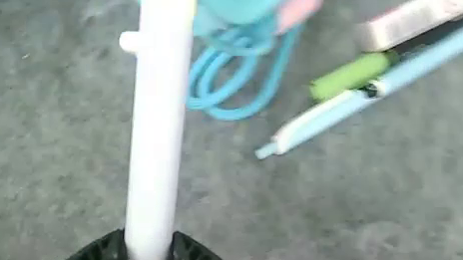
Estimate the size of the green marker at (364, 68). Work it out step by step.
Actual size ≈ 4.8 cm
Endpoints: (313, 96), (395, 53)
Apparent size = √((395 − 313)² + (96 − 53)²) = 93 px
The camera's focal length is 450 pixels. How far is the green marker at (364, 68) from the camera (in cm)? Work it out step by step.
Depth = focal length × actual size / apparent size = 450 × 4.8 / 93 = 23.2 cm
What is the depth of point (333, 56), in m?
0.24
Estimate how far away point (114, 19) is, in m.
0.23
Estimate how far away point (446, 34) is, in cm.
24.3
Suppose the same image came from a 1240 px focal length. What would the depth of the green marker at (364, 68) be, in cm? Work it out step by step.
Depth = focal length × actual size / apparent size = 1240 × 4.8 / 93 = 64.0 cm
